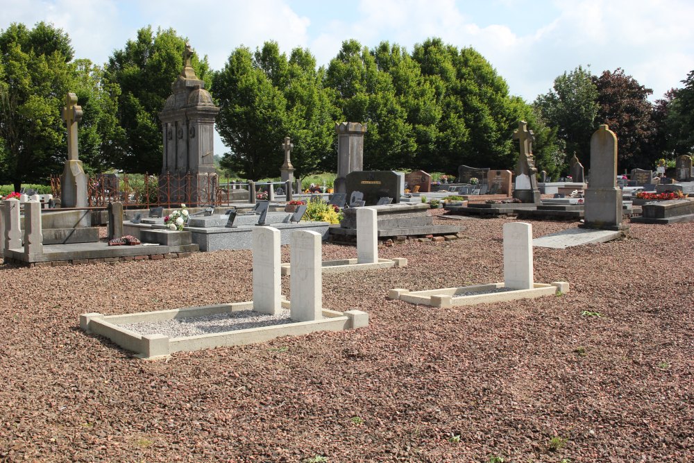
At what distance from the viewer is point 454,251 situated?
45.4 feet

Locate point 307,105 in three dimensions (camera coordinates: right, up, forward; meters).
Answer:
(-2.71, 8.69, 48.91)

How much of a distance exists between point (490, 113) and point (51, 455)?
5420cm

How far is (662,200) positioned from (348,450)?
18487 millimetres

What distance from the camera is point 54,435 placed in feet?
14.5

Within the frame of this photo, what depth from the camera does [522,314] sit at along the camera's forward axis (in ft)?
26.2

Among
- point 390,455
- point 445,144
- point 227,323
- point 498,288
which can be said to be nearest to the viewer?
point 390,455

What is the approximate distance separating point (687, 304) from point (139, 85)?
130 feet

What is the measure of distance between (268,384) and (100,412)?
123cm

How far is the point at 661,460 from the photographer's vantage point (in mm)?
4035

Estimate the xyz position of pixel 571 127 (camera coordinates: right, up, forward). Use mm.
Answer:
(19402, 8996, 61062)

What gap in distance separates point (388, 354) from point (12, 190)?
33.9 meters

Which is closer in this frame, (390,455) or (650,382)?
(390,455)

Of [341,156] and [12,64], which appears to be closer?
[341,156]

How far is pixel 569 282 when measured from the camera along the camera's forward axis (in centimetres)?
1024

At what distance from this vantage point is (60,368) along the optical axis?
5.83 metres

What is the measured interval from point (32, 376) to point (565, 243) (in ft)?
35.8

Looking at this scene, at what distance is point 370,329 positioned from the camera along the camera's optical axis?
7.21m

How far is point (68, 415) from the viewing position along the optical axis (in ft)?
15.6

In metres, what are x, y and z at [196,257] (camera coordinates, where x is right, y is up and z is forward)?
(-2.79, -0.49, 13.12)

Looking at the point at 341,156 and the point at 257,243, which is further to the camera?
the point at 341,156

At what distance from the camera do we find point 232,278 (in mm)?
10766

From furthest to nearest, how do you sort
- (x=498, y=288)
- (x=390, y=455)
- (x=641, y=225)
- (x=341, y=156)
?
(x=341, y=156)
(x=641, y=225)
(x=498, y=288)
(x=390, y=455)
